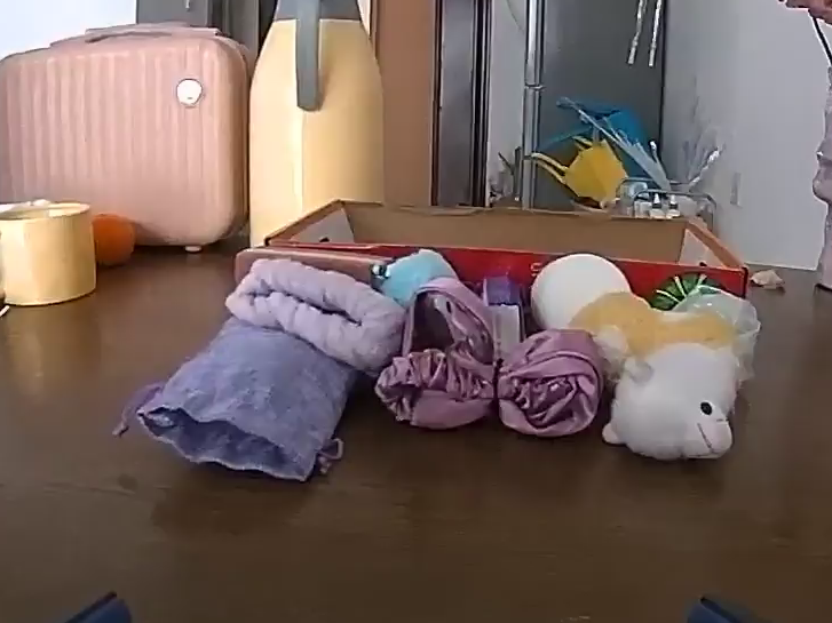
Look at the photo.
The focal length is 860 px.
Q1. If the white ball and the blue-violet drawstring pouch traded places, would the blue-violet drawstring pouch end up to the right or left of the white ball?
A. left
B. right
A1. B

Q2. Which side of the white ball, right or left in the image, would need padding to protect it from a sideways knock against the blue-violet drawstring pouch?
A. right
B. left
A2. B

